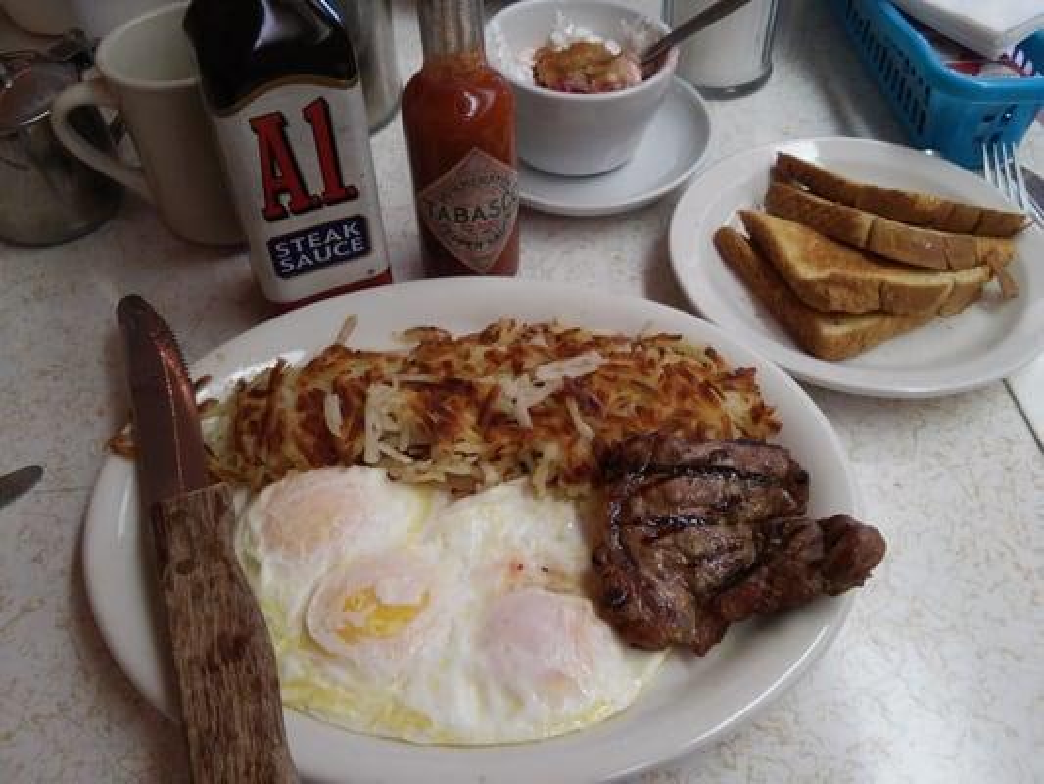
1. Please estimate the real-world length of the toasted bread slice at 901,202, taking its longest visible dimension. (Unit: centimetres) Number only.
12.8
2. The grilled steak slice at 715,539 — how wide is it in reality (centimetres)? Number only.
7.8
3. From where the camera stands, is the grilled steak slice at 715,539 or the toasted bread slice at 901,202 closer?
grilled steak slice
4. Need the farther of the food in white bowl at 578,57 and the fried egg at 433,608 from the camera.
food in white bowl
